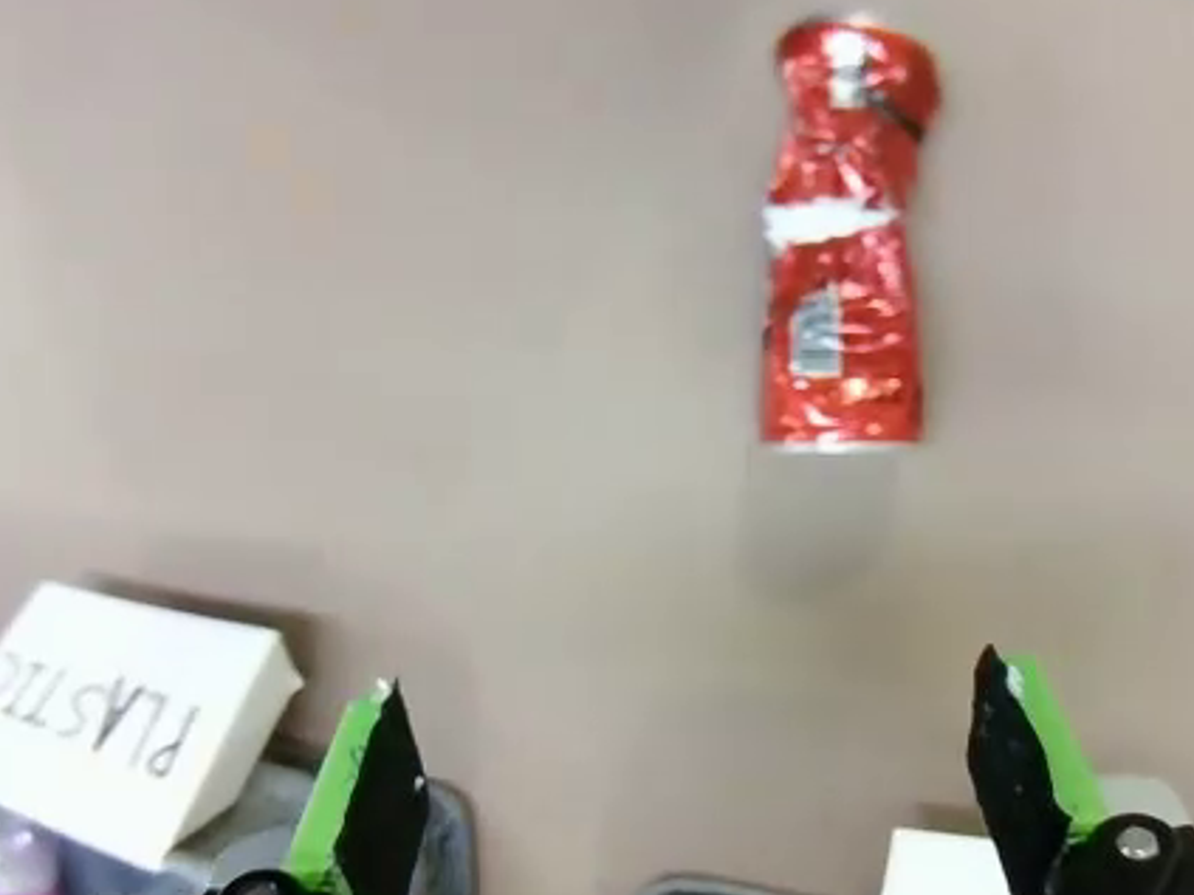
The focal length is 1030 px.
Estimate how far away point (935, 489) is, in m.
0.333
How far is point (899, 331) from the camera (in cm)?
29.2
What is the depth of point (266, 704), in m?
0.345
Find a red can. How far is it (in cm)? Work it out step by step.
Location: (842, 275)
Opposite edges: (765, 230), (906, 238)
Span in the image = √((906 − 765)² + (238 − 230)²) = 141 px
Actual span ≈ 4.3 cm
Distance from the camera = focal length × actual span / span in the image = 1030 × 4.3 / 141 = 31.4 cm
